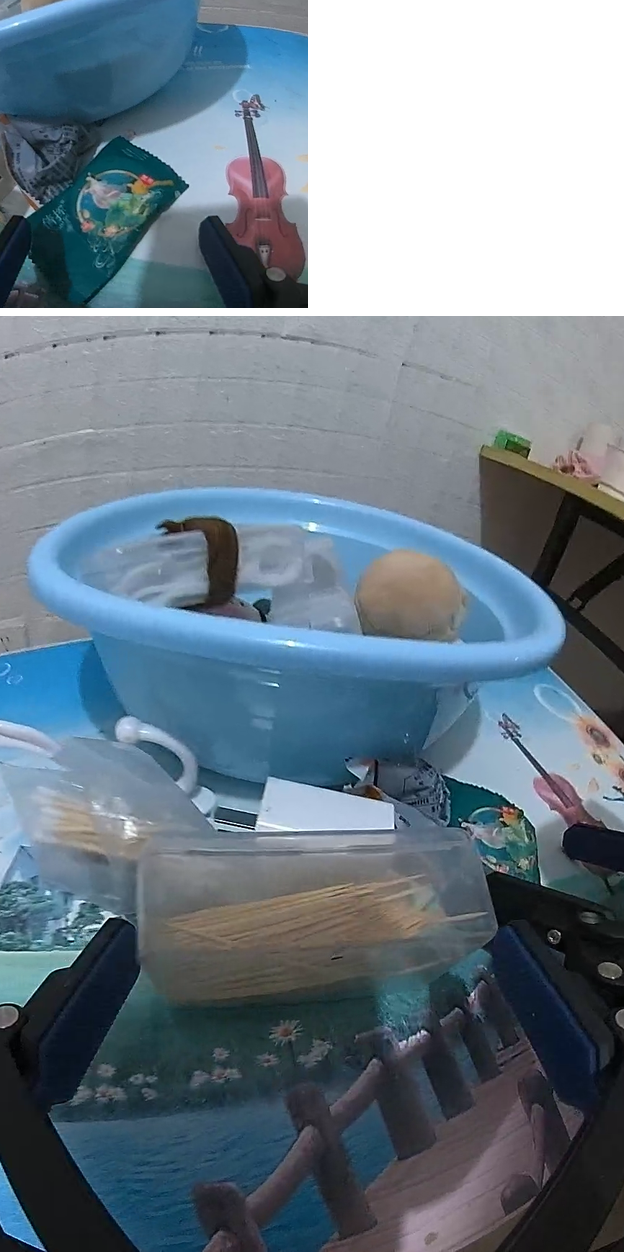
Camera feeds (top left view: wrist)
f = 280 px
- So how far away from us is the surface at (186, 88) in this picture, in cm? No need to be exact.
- ~20 cm
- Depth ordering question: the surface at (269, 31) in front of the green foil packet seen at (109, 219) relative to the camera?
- no
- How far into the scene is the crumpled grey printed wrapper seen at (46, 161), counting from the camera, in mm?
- ~136 mm
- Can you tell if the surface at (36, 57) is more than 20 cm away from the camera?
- no
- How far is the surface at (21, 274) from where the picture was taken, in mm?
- ~117 mm
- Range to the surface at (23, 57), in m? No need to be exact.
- ~0.10 m
